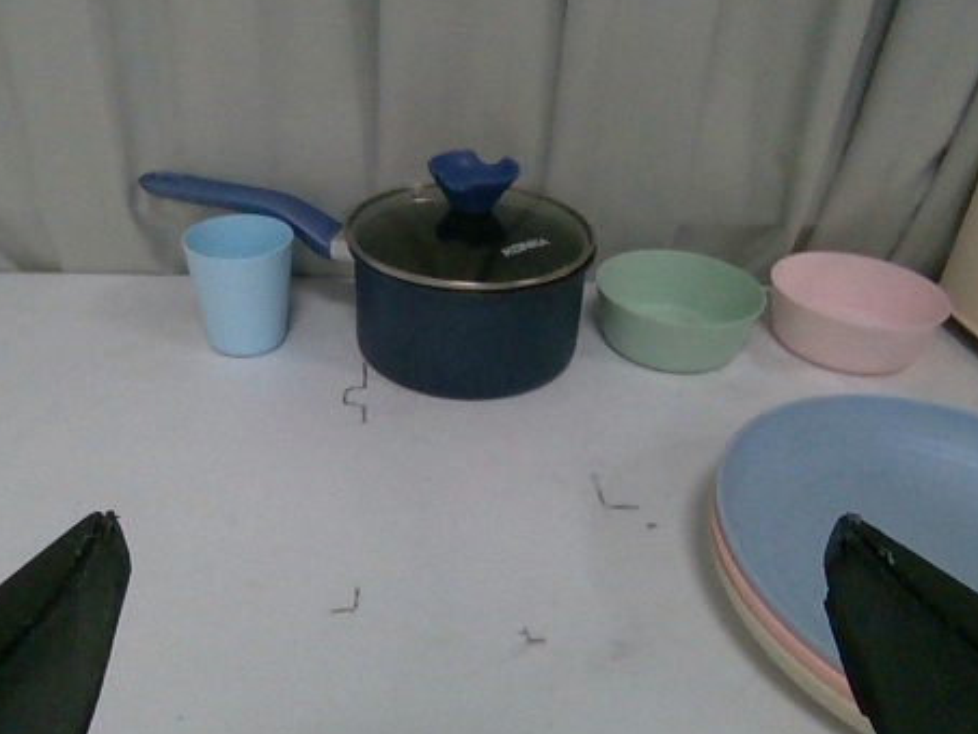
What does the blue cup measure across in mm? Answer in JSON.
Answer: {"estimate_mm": 64}
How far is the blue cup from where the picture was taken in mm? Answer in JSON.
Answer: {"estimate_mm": 630}
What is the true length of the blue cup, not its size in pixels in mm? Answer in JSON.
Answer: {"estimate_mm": 103}
